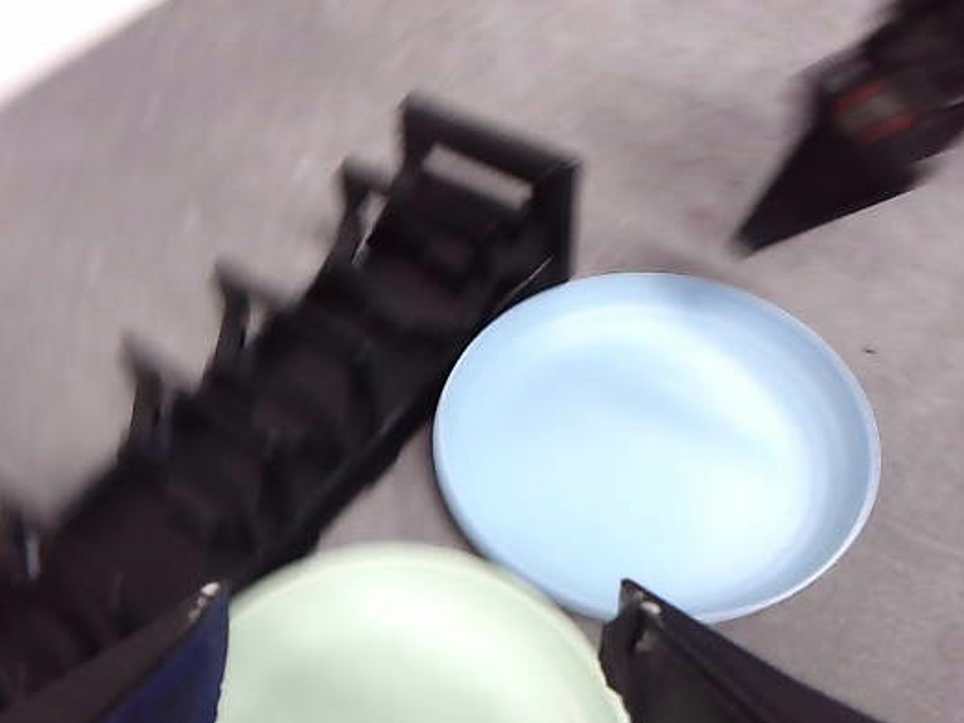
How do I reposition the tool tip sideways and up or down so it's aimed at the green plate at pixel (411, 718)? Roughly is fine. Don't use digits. Left: zero centimetres / down: sixteen centimetres
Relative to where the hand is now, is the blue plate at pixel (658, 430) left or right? Right
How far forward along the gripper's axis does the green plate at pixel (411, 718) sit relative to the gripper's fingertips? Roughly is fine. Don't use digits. Eighteen centimetres
